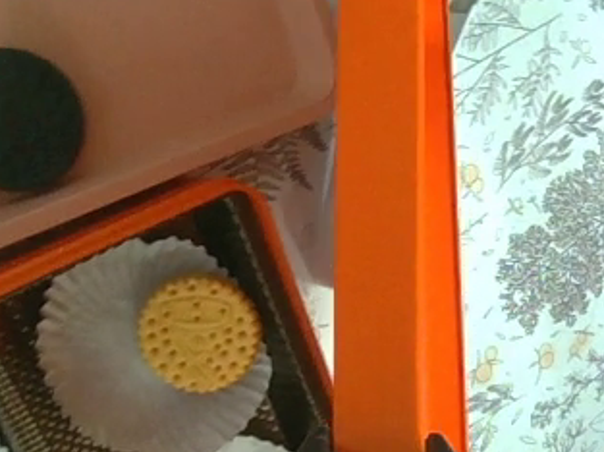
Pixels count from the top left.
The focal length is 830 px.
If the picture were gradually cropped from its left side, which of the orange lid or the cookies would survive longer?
the orange lid

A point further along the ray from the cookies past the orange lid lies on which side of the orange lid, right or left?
right

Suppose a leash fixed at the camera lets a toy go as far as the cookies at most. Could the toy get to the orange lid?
yes

